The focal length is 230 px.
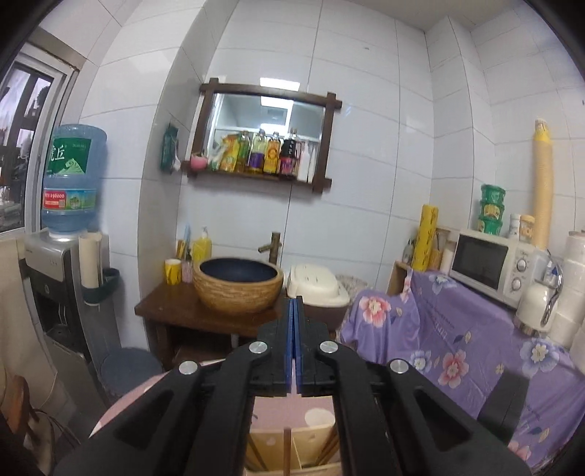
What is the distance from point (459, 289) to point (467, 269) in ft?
0.39

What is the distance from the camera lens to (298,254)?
1205mm

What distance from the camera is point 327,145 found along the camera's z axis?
107.6cm

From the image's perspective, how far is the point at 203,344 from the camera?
953 millimetres

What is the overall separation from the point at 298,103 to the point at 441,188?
3.200 feet

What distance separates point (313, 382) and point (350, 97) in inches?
54.32

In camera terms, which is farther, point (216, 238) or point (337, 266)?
point (337, 266)

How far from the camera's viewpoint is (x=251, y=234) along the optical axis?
1.15m

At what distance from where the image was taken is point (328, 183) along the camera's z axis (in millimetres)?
1109

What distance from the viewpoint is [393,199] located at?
1.21 metres

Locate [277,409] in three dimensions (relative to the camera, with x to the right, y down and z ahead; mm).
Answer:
(-34, 367, 405)

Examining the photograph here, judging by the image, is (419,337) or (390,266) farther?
(390,266)

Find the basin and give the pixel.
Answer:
[238,282]

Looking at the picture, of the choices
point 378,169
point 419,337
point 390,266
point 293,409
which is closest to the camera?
point 293,409

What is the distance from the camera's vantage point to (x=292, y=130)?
3.277 ft

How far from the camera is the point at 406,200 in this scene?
1.22m

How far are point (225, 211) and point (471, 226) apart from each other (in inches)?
50.70

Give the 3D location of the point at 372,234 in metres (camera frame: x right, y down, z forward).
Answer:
(0.459, -0.063, 1.236)
